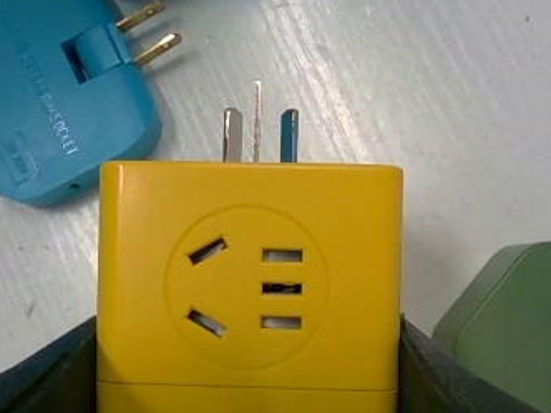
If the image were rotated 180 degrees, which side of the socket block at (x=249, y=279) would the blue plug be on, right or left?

Right

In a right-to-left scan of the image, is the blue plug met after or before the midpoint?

After

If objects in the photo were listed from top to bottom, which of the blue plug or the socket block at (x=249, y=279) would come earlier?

The blue plug

